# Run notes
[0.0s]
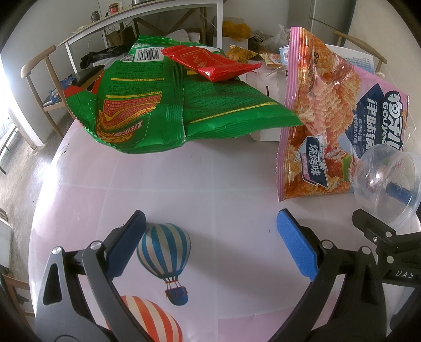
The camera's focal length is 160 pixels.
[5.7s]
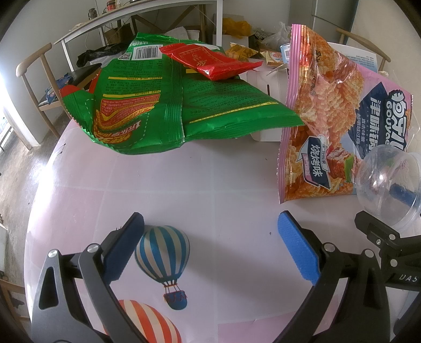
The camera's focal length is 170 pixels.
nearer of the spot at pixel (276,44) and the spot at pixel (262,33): spot at pixel (276,44)
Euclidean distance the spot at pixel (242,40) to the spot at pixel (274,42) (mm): 400
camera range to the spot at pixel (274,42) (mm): 1080
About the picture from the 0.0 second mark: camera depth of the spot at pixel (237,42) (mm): 1333
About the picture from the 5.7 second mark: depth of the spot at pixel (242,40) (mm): 1321
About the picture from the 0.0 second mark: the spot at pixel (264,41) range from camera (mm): 1170
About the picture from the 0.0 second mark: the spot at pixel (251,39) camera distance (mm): 1339
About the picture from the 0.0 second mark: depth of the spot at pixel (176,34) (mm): 1072
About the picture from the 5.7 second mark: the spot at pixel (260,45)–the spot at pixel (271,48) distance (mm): 179
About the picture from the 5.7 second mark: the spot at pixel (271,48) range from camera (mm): 1151
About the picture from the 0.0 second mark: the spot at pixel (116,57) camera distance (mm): 863
